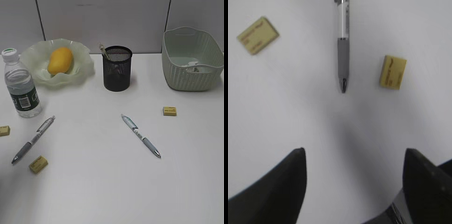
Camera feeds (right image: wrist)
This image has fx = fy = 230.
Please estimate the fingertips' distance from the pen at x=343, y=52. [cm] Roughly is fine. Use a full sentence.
The gap from the gripper tips to the pen at x=343, y=52 is around 14 centimeters.

